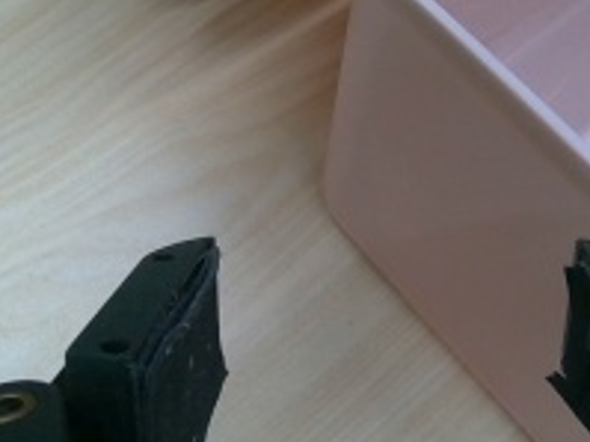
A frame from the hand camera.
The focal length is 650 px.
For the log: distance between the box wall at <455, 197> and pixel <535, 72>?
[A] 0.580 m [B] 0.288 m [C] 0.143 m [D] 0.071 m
[C]
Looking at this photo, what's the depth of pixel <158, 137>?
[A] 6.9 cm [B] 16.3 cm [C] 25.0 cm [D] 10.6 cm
[C]
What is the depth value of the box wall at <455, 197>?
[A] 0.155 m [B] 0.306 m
[A]
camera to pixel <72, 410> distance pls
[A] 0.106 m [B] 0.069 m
[B]
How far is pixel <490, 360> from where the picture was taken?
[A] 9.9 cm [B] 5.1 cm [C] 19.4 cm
[C]
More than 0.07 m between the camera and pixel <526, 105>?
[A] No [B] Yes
[B]
